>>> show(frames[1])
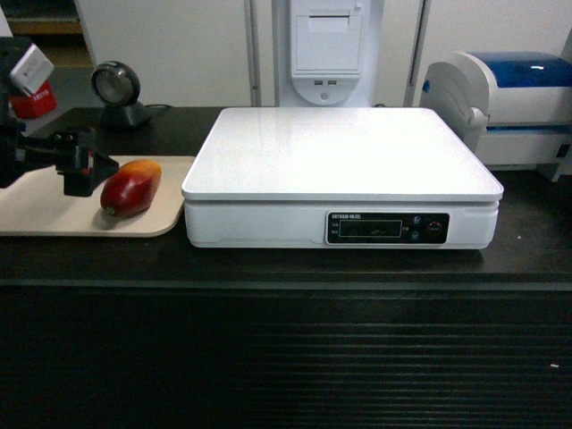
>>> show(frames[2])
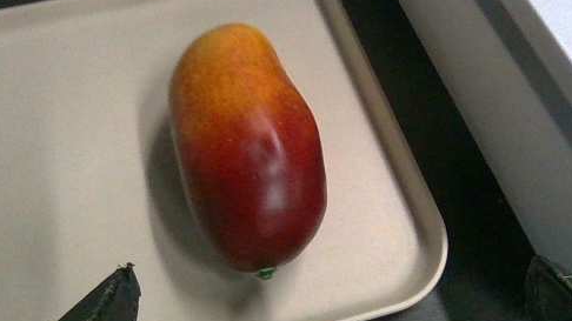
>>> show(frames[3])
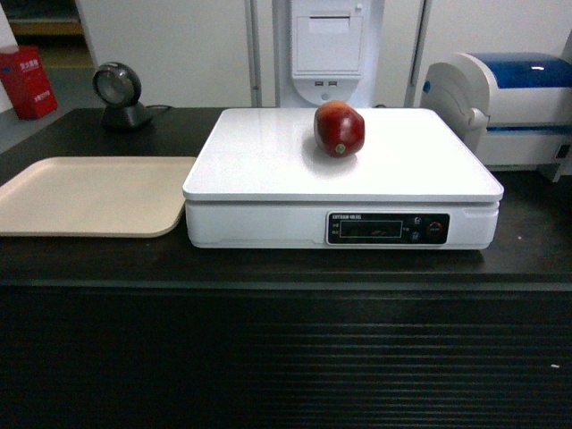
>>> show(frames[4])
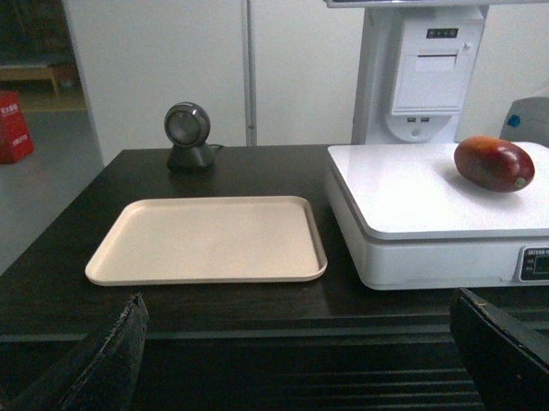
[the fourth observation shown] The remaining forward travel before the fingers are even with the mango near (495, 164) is 32.2 centimeters.
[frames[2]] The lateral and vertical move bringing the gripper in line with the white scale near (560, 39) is 8.4 centimeters right and 3.0 centimeters up.
